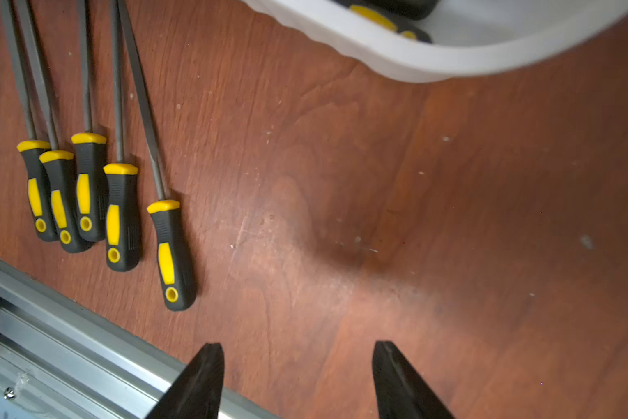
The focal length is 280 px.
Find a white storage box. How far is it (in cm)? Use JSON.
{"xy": [506, 17], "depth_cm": 11.7}
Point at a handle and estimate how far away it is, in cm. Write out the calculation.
Location: (174, 259)
Opposite edges: (162, 201), (184, 309)
Size in the image = sqrt((184 - 162)^2 + (309 - 201)^2) = 110 px
Actual size: about 6.0 cm
Distance from the camera = focal length * actual size / size in the image = 280 * 6.0 / 110 = 15.3 cm
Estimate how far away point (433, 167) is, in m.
0.136
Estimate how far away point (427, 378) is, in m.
0.150
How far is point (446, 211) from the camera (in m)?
0.137
